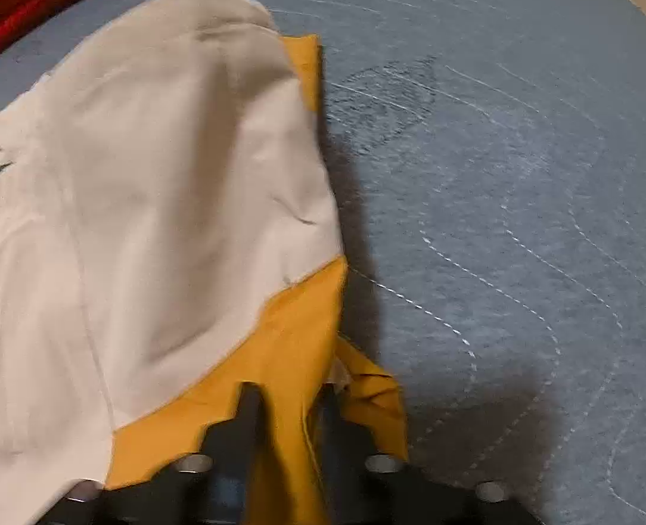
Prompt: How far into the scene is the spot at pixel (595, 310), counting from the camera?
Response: 0.176 metres.

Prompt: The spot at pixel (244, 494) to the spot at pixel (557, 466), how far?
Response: 0.176 metres.

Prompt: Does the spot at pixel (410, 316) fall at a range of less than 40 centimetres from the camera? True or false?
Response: True.

